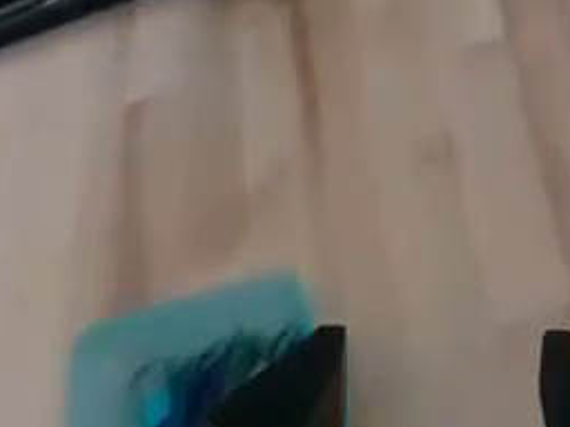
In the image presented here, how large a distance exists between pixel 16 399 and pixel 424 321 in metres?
0.258

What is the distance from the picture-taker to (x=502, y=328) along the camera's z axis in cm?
35.6

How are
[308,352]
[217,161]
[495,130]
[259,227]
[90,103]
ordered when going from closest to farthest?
[308,352], [495,130], [259,227], [217,161], [90,103]

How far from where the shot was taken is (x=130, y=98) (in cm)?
56.3

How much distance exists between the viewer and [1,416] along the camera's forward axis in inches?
18.14

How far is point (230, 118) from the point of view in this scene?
51.0 centimetres

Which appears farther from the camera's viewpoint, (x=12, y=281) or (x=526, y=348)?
(x=12, y=281)

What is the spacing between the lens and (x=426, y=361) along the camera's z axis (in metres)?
0.365

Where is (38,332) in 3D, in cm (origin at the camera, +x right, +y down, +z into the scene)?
(-15.4, 7.7, 48.3)

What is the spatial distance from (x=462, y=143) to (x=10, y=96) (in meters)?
0.385

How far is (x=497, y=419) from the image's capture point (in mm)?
335

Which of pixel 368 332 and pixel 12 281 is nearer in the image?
pixel 368 332

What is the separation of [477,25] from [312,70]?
115 mm

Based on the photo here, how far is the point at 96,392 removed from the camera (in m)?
0.430

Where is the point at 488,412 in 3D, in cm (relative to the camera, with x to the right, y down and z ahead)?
(9.9, 9.7, 33.8)

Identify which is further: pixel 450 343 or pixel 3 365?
pixel 3 365

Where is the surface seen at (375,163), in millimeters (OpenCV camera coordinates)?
(56, -30, 441)

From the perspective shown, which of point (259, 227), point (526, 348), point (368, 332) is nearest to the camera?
point (526, 348)

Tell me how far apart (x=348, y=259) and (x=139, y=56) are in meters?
0.268

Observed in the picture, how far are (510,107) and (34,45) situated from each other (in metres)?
0.418

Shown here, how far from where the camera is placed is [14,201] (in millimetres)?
557

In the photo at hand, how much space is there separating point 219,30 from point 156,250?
0.186 meters

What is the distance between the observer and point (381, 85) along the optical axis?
1.543 feet
